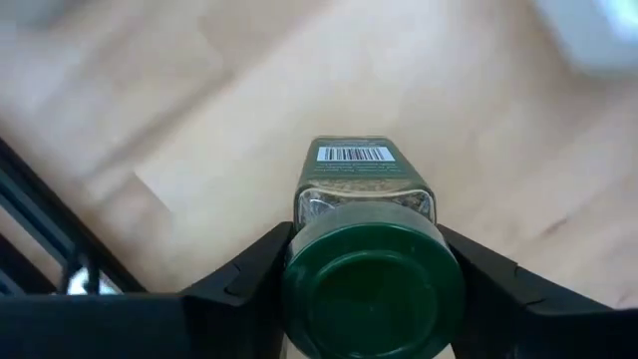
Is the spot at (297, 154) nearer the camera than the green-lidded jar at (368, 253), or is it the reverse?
I'd say the green-lidded jar at (368, 253).
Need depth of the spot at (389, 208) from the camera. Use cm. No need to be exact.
8 cm.
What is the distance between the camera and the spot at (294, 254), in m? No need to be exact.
The depth is 0.07 m.
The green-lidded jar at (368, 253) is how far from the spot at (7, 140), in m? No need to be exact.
About 0.30 m apart.
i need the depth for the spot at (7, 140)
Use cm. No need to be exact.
Roughly 24 cm.
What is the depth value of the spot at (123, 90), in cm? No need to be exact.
It's 23 cm away.
